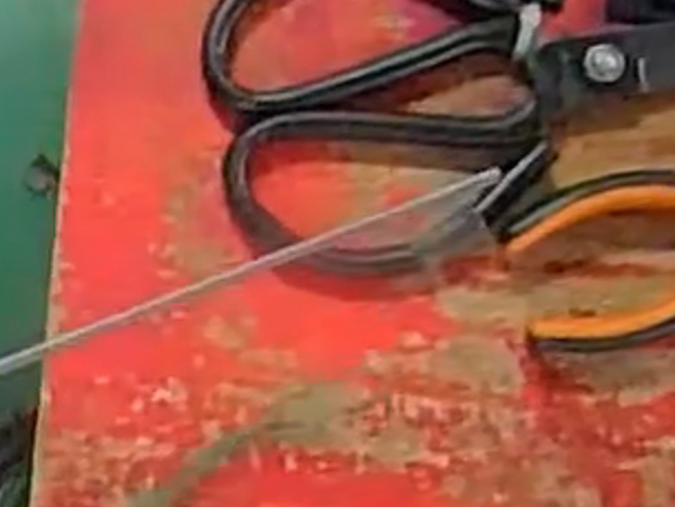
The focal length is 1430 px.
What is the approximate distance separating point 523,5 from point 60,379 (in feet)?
0.649

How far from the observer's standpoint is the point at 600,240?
482 millimetres

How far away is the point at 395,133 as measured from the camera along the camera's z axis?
1.565 ft

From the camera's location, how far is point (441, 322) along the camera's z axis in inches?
18.58

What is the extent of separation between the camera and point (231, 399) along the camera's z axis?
46.1 centimetres

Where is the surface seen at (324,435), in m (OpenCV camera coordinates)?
(-0.004, 0.058, 0.462)

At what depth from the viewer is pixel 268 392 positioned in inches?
18.22

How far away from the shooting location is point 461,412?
0.468 meters

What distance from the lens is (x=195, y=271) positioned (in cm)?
46.7

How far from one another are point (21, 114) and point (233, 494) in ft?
2.844

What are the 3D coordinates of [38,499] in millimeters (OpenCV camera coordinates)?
(-94, 78, 447)

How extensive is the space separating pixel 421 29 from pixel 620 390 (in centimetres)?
13.6

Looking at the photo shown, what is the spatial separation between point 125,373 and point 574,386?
0.146 metres

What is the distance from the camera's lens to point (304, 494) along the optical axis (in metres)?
0.457

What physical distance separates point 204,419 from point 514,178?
12.8 cm

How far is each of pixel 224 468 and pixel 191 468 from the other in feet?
0.035

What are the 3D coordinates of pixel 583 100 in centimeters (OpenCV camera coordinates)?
(8.1, -5.1, 48.5)

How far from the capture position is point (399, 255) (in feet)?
1.545
